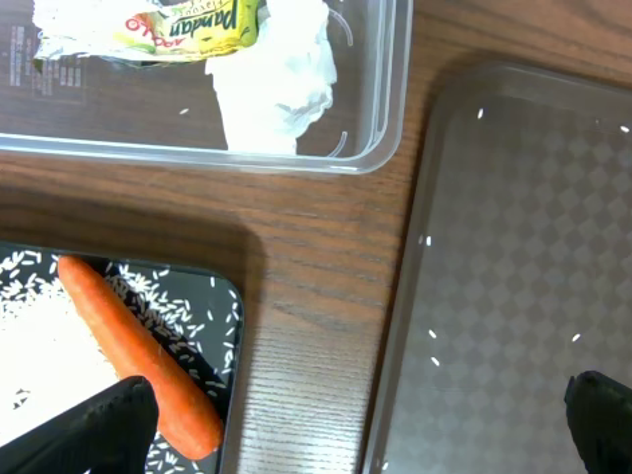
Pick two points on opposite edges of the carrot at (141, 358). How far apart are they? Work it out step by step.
True span ~ 13.9 cm
Edge pixels: (67, 256), (211, 452)
Apparent span = sqrt((211 - 67)**2 + (452 - 256)**2) = 243 px
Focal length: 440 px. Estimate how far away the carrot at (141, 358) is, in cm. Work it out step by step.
Depth = focal length * true span / apparent span = 440 * 13.9 / 243 = 25.2 cm
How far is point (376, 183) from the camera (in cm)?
27.9
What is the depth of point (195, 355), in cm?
26.8
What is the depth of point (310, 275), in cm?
27.7
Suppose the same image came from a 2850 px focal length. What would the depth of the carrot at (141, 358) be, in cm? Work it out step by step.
Depth = focal length * true span / apparent span = 2850 * 13.9 / 243 = 163.0 cm
